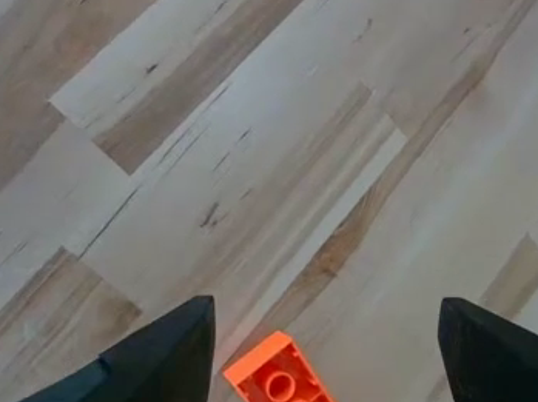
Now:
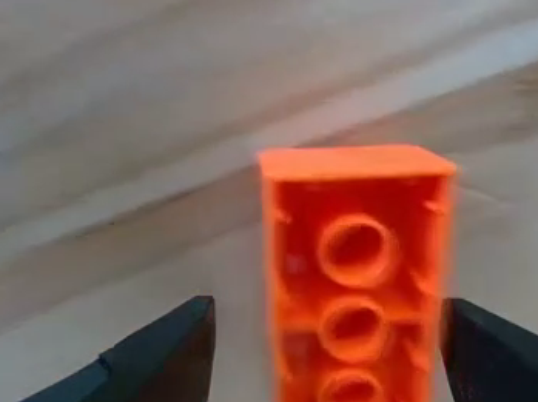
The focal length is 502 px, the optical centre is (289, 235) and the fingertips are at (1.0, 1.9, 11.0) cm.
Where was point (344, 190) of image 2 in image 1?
[258, 370]
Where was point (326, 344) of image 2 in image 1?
out of view
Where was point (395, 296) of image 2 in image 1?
[307, 391]
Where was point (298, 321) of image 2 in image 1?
out of view
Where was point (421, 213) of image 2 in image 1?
[294, 358]
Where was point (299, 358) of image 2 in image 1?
out of view
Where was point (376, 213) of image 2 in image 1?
[279, 368]
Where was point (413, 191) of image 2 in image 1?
[286, 352]
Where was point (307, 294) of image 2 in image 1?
out of view
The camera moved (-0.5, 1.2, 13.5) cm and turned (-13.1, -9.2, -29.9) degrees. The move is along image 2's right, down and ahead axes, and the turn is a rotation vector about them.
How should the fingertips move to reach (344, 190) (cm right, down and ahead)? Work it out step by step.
Same point in image 1: (258, 370)
Lens distortion: small
With the camera's turn undone = (258, 370) rotated by (13.1, 9.2, 29.9) degrees = (303, 245)
Shift in y = 245 - 190 = 55 px
Pixels from centre = 245 - 235 = 10 px
Depth = (focal length · move down - pixels from centre · move ahead) / shift = (502 · 1.2 - 10 · 13.5) / 55 = (602.4 - 135) / 55 = 467.4 / 55 = 8.5 cm
Right of the camera = (x - centre x) · depth / focal length = (344 - 289) · 8.5 / 502 = 0.9 cm
Down from the camera = (y - centre y) · depth / focal length = (190 - 235) · 8.5 / 502 = -0.8 cm
From the fingertips = (right, down, depth) - fingertips = (0.9, -0.8, 8.5) - (1.0, 1.9, 11.0) = (-0.1, -2.7, -2.5) cm
Between the fingers? no
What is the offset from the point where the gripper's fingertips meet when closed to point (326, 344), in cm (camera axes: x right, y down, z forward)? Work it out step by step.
Same point in image 1: out of view, so can't triangulate
Depth ≈ 9.4 cm
Right of the camera = (x - centre x) · depth / focal length = (326 - 289) · 9.4 / 502 = 0.7 cm
Down from the camera = (y - centre y) · depth / focal length = (344 - 235) · 9.4 / 502 = 2.0 cm
From the fingertips = (right, down, depth) - fingertips = (0.7, 2.0, 9.4) - (1.0, 1.9, 11.0) = (-0.3, 0.1, -1.6) cm
Between the fingers? yes
